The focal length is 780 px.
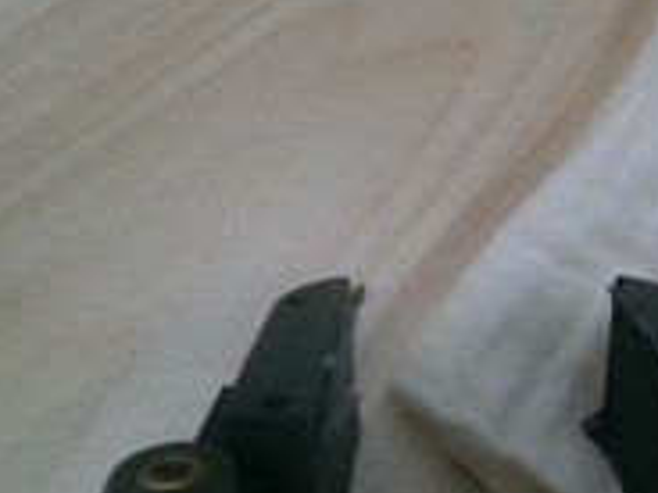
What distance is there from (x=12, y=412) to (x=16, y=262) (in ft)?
0.071

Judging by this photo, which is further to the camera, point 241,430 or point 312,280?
point 312,280

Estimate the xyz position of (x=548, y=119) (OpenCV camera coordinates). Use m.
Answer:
(0.040, -0.023, 0.138)

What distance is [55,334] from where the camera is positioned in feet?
0.357

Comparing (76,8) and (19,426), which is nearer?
(19,426)

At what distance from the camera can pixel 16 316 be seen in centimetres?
10.9

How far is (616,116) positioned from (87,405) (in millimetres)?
102

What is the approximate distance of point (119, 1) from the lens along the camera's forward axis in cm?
13.6

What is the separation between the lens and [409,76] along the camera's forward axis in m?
0.138

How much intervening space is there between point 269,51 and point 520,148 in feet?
0.152

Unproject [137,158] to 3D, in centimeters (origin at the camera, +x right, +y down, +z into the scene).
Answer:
(-2.9, -1.3, 12.3)

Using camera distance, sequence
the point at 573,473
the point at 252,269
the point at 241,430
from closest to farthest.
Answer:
the point at 241,430, the point at 573,473, the point at 252,269

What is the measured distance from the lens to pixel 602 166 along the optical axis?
0.429ft

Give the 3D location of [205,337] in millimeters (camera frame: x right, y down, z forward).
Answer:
(-17, 13, 111)

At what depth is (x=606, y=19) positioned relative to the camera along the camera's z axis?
5.98 inches

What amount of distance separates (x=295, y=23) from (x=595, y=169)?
0.192 feet

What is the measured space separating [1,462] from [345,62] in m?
0.083

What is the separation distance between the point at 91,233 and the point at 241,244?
0.84 inches

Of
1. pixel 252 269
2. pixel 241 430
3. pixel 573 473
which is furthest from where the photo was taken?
pixel 252 269

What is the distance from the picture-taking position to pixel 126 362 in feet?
0.355

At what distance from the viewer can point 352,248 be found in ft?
0.397

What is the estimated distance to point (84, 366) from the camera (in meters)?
0.107
